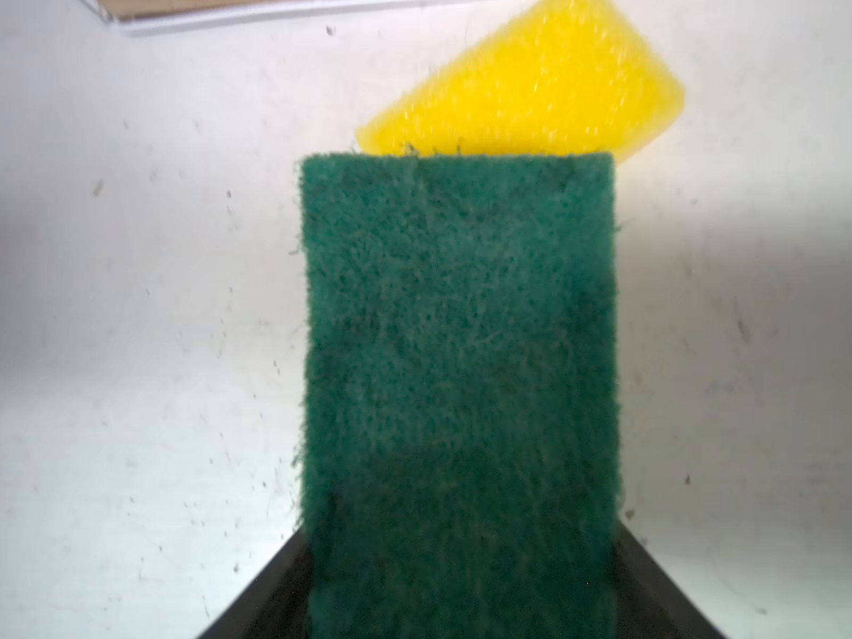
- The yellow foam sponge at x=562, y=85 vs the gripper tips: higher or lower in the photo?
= higher
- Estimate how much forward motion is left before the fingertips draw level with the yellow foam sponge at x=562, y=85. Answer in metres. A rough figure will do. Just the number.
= 0.10
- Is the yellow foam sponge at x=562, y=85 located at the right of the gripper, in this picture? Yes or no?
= yes
